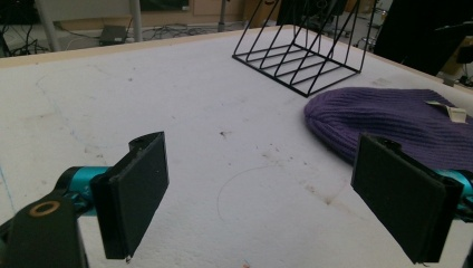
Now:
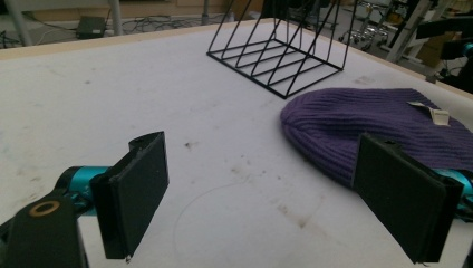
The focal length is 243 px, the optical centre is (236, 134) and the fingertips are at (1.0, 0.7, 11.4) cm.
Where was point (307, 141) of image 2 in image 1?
[330, 131]
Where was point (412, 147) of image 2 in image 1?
[429, 141]
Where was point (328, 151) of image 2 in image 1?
[350, 140]
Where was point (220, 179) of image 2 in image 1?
[253, 162]
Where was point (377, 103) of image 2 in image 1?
[395, 101]
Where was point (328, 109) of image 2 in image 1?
[348, 105]
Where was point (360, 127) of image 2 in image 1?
[380, 121]
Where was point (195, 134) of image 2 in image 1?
[228, 125]
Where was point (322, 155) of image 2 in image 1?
[345, 144]
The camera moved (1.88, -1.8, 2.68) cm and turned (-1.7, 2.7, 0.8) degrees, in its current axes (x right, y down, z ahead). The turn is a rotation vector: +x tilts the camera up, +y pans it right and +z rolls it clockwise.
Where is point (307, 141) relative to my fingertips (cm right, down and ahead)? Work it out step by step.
Same point in image 1: (330, 131)
Lens distortion: small
Without the rotation = (330, 131) rotated by (1.7, -2.7, -0.8) degrees = (317, 123)
Parallax in y = 123 − 141 = -18 px
Pixels from centre = 123 − 134 = -11 px
Depth = (focal length × move down − pixels from centre × move ahead) ÷ parallax = (243 × (-1.8) − (-11) × 2.68) ÷ (-18) = (-437.4 − (-29.48)) ÷ (-18) = -407.92 ÷ (-18) = 22.7 cm
Right of the camera = (x − centre x) × depth ÷ focal length = (307 − 236) × 22.7 ÷ 243 = 6.6 cm
Down from the camera = (y − centre y) × depth ÷ focal length = (141 − 134) × 22.7 ÷ 243 = 0.7 cm
Offset = (right, down, depth) − fingertips = (6.6, 0.7, 22.7) − (1.0, 0.7, 11.4) = (5.6, 0.0, 11.3) cm
Would the fingertips close on that exact spot? no
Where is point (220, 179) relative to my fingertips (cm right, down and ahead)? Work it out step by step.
Same point in image 1: (253, 162)
Lens distortion: small
Without the rotation = (253, 162) rotated by (1.7, -2.7, -0.8) degrees = (242, 155)
Parallax in y = 155 − 179 = -24 px
Pixels from centre = 155 − 134 = 21 px
Depth = (focal length × move down − pixels from centre × move ahead) ÷ parallax = (243 × (-1.8) − 21 × 2.68) ÷ (-24) = (-437.4 − 56.28) ÷ (-24) = -493.68 ÷ (-24) = 20.6 cm
Right of the camera = (x − centre x) × depth ÷ focal length = (220 − 236) × 20.6 ÷ 243 = -1.4 cm
Down from the camera = (y − centre y) × depth ÷ focal length = (179 − 134) × 20.6 ÷ 243 = 3.8 cm
Offset = (right, down, depth) − fingertips = (-1.4, 3.8, 20.6) − (1.0, 0.7, 11.4) = (-2.4, 3.1, 9.2) cm
Would the fingertips close on that exact spot? no
